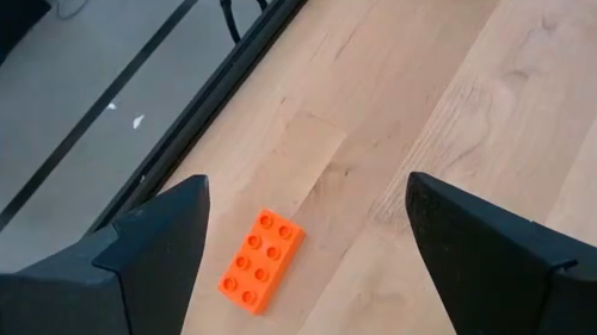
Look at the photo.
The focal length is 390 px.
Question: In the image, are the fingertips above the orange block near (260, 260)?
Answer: Yes.

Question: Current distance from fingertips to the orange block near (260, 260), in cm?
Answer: ~16.8 cm.

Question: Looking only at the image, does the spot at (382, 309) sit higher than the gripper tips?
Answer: No.

